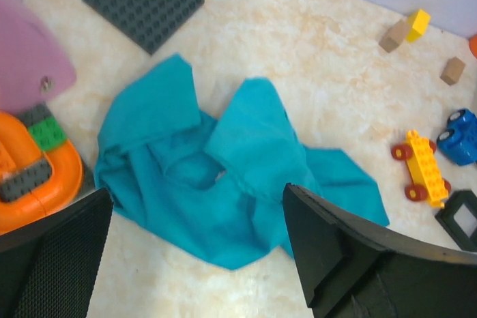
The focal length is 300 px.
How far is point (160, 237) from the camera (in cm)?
36.4
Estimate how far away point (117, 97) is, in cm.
35.2
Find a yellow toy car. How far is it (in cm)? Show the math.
Location: (430, 188)
Edge pixels: (407, 132), (434, 207)
Size in the image = sqrt((434 - 407)^2 + (207 - 132)^2) = 80 px
Actual size ≈ 11.8 cm
Depth = focal length * actual size / size in the image = 300 * 11.8 / 80 = 44.2 cm
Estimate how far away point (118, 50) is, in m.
0.41
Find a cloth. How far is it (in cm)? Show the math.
Location: (194, 171)
Edge pixels: (172, 243), (289, 121)
Size in the image = sqrt((289 - 172)^2 + (243 - 121)^2) = 169 px
Actual size ≈ 21.6 cm
Depth = focal length * actual size / size in the image = 300 * 21.6 / 169 = 38.3 cm
